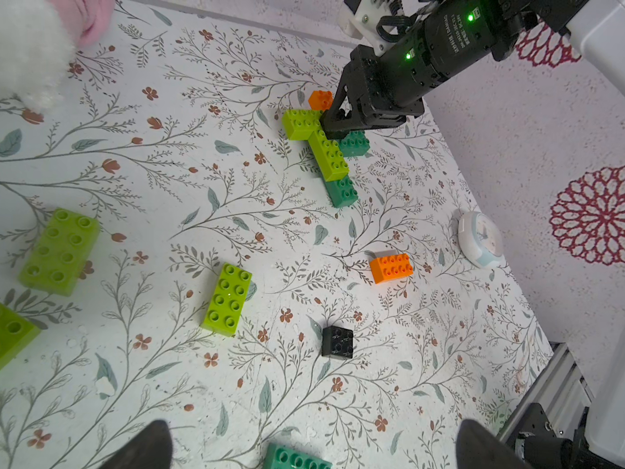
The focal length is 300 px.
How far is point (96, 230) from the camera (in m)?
0.272
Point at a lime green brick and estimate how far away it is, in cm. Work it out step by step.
Position in the image: (52, 270)
Opposite edges: (42, 290), (78, 214)
Span in the image = sqrt((78 - 42)^2 + (290 - 214)^2) = 84 px
Real span ≈ 6.6 cm
Distance from the camera = focal length * real span / span in the image = 300 * 6.6 / 84 = 23.6 cm
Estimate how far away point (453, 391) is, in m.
0.446
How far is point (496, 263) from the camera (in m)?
0.579
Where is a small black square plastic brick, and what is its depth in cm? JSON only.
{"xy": [337, 339], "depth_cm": 34.9}
